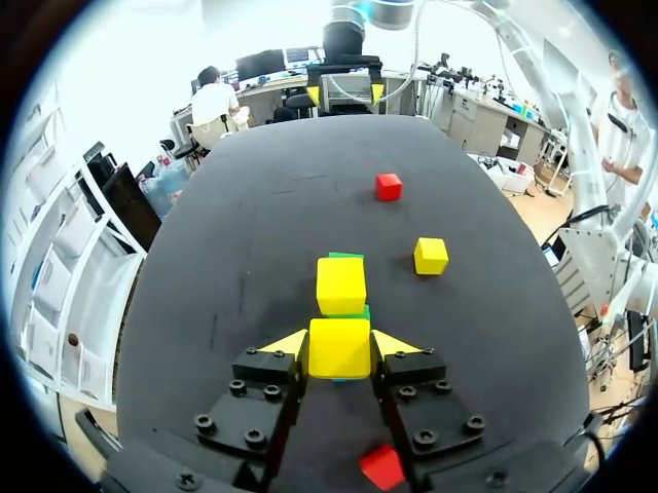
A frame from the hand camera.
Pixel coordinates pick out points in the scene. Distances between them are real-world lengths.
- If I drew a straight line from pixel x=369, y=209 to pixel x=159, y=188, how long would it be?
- roughly 194.5 cm
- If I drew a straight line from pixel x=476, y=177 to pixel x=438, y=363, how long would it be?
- roughly 44.3 cm
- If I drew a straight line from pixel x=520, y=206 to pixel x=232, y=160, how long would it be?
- roughly 222.0 cm
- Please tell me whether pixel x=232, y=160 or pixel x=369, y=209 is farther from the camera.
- pixel x=232, y=160
